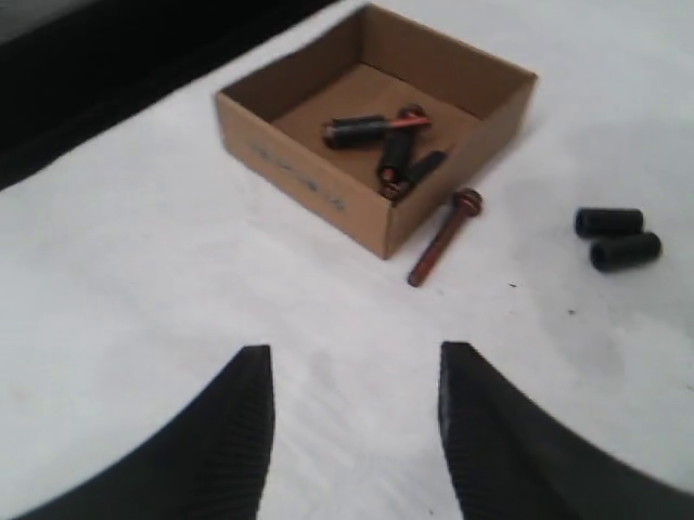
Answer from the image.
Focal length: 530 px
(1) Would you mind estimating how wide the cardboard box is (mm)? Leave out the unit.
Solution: 152
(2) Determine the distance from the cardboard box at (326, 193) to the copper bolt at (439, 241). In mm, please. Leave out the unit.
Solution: 73
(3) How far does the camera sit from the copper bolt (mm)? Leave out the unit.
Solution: 318
